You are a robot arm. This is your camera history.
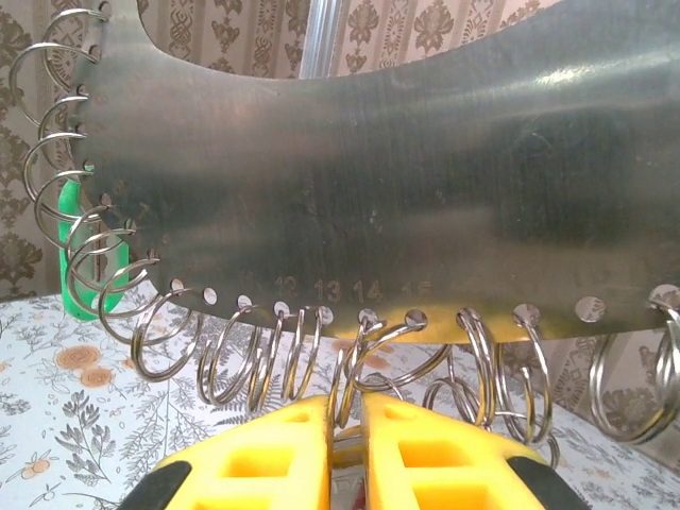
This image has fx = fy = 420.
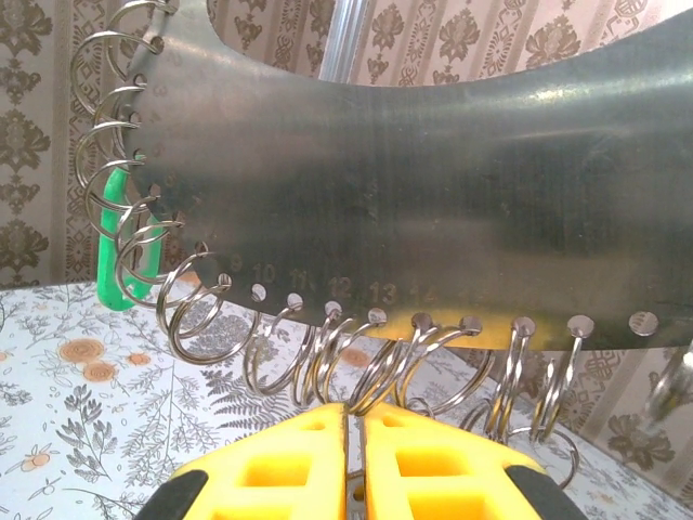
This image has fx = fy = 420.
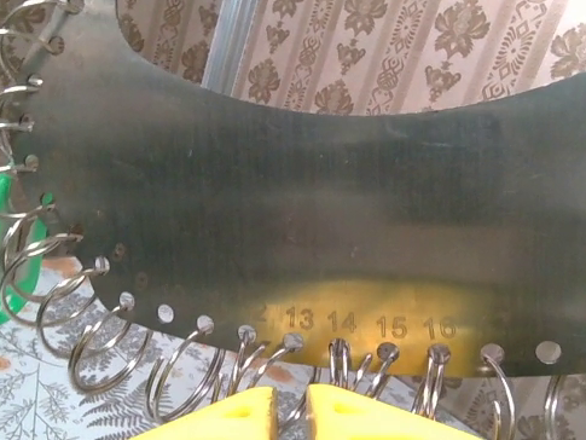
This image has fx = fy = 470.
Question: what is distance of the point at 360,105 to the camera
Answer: Around 0.668 m.

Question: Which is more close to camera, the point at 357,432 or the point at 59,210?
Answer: The point at 357,432.

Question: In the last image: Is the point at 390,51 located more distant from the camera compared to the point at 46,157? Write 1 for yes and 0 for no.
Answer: 1

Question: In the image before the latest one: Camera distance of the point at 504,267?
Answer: Around 0.076 m.

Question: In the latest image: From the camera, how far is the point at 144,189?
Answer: Around 0.102 m.

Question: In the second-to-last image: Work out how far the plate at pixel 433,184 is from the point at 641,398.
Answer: Around 0.563 m.

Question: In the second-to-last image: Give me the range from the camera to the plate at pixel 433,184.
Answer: Around 0.078 m.

